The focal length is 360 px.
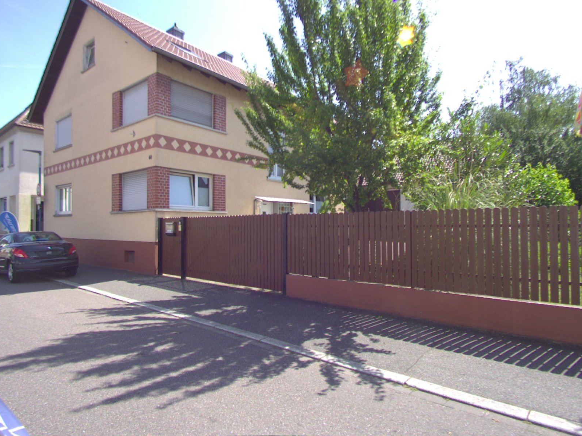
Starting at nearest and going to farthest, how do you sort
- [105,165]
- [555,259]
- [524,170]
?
[555,259] → [524,170] → [105,165]

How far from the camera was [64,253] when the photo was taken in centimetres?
1030

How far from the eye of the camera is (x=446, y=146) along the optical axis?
18.4 feet

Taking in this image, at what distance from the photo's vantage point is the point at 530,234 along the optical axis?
4847mm

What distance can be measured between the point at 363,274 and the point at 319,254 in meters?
1.34

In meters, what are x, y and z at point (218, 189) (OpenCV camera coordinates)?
(-2.56, -0.99, 12.70)

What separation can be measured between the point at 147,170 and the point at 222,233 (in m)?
3.85

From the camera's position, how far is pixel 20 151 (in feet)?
64.3

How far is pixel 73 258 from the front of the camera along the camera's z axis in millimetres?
10649

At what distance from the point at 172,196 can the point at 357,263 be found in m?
7.33

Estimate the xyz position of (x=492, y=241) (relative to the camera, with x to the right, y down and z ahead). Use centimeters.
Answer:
(275, 31, 508)

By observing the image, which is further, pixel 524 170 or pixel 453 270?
pixel 524 170

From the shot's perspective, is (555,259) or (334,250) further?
(334,250)

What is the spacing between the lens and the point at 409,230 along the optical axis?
5.86 meters

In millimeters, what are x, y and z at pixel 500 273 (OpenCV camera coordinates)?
(2843, 735, 5064)

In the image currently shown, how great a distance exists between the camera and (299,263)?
722 cm

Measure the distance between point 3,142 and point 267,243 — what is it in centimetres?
2280

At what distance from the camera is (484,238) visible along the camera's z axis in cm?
517

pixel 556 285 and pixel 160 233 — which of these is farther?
pixel 160 233

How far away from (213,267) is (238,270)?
0.94 metres

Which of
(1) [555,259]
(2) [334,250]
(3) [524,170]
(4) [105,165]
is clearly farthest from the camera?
(4) [105,165]

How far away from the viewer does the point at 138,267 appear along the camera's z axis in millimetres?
11154

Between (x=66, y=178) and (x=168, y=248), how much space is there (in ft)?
25.9
